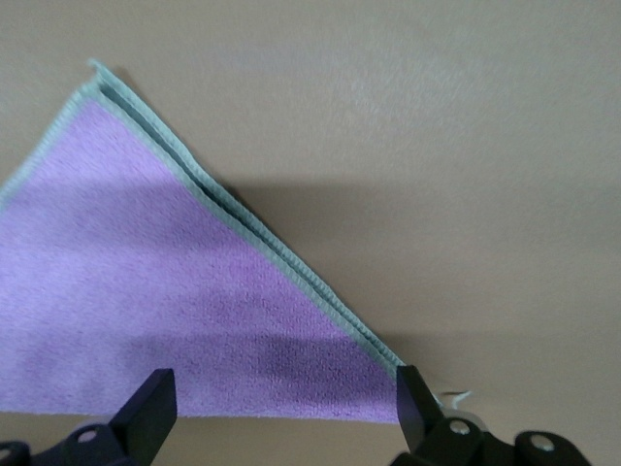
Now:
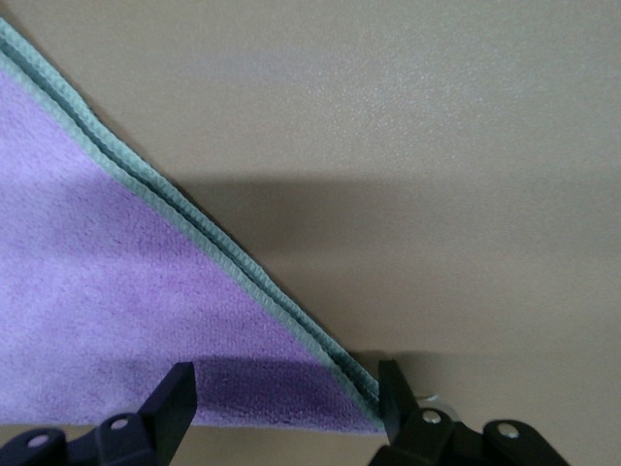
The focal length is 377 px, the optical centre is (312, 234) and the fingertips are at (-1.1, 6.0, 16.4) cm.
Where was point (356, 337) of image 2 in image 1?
[382, 321]
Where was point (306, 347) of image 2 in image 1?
[342, 329]
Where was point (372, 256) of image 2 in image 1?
[389, 249]
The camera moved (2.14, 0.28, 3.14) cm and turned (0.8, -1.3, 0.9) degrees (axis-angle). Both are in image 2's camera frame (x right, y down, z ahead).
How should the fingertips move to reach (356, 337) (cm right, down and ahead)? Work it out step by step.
Match in image 1: (382, 321)
Lens distortion: small
Without the rotation = (382, 321) rotated by (-0.8, 1.3, -0.9) degrees = (393, 326)
Shift in x = 393 - 356 = 37 px
Pixels from centre = 393 - 312 = 81 px
Depth = (focal length * move right - pixels from centre * move ahead) / shift = (377 * 2.14 - 81 * 3.14) / 37 = (806.78 - 254.34) / 37 = 552.44 / 37 = 14.9 cm
Right of the camera = (x - centre x) * depth / focal length = (356 - 312) * 14.9 / 377 = 1.7 cm
Down from the camera = (y - centre y) * depth / focal length = (337 - 234) * 14.9 / 377 = 4.1 cm
Offset = (right, down, depth) - fingertips = (1.7, 4.1, 14.9) - (-1.1, 6.0, 16.4) = (2.8, -1.9, -1.5) cm
If I closed now, would that point be between the fingertips? no
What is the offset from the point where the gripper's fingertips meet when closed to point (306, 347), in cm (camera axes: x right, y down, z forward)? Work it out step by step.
Match in image 1: (342, 329)
Lens distortion: small
Without the rotation = (342, 329) rotated by (-0.8, 1.3, -0.9) degrees = (352, 334)
Shift in x = 352 - 306 = 46 px
Pixels from centre = 352 - 312 = 40 px
Depth = (focal length * move right - pixels from centre * move ahead) / shift = (377 * 2.14 - 40 * 3.14) / 46 = (806.78 - 125.6) / 46 = 681.18 / 46 = 14.8 cm
Right of the camera = (x - centre x) * depth / focal length = (306 - 312) * 14.8 / 377 = -0.2 cm
Down from the camera = (y - centre y) * depth / focal length = (347 - 234) * 14.8 / 377 = 4.4 cm
Offset = (right, down, depth) - fingertips = (-0.2, 4.4, 14.8) - (-1.1, 6.0, 16.4) = (0.9, -1.6, -1.6) cm
If I closed now, would that point be between the fingertips? maybe
